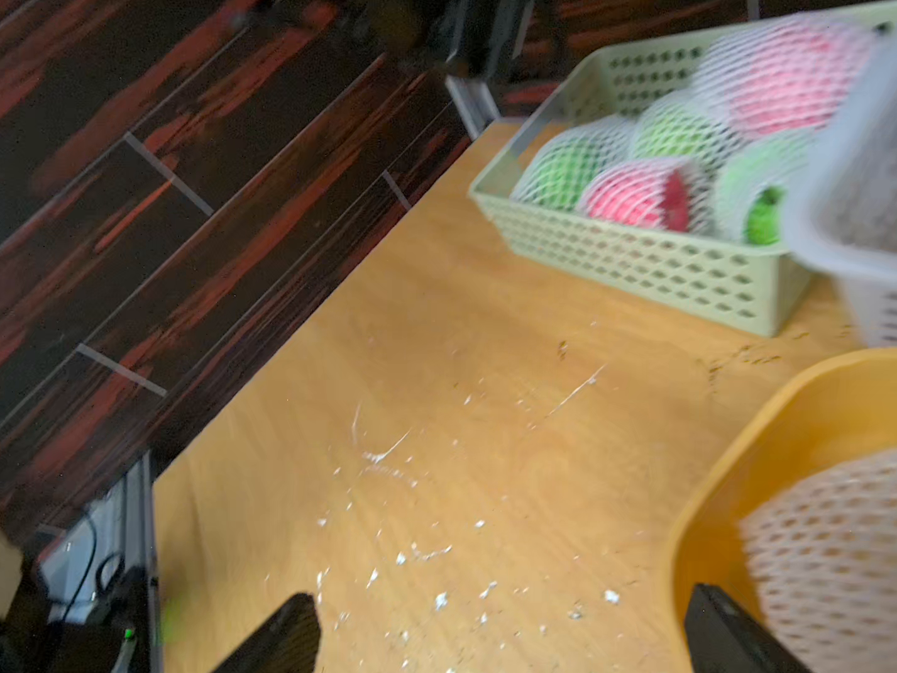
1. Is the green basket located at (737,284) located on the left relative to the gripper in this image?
no
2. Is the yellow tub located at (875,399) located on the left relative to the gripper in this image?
no
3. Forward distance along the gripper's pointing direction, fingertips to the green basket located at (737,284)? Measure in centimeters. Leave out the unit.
19.0
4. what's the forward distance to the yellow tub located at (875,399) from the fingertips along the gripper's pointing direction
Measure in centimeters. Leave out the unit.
10.6
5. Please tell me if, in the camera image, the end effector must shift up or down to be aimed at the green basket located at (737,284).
up
